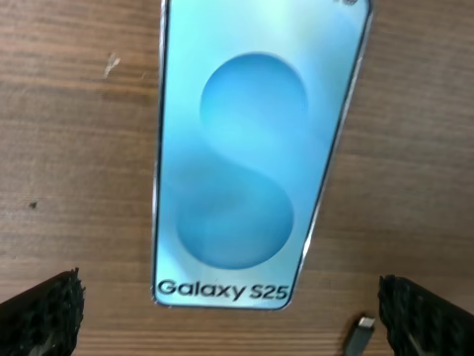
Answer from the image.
[request] Please say distance from gripper finger tip until the phone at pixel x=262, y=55. Reply in plain English.
[reply] About 0.080 meters from the phone.
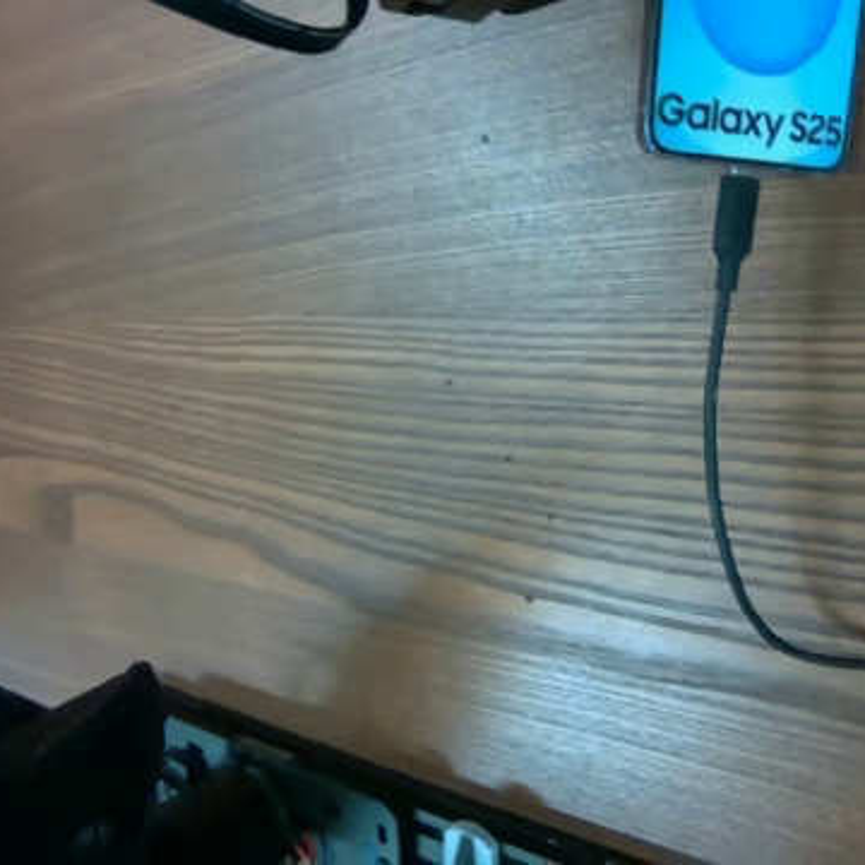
[request] Please say distance from gripper finger tip until the phone. Reply in plain English.
[reply] About 0.197 meters from the phone.
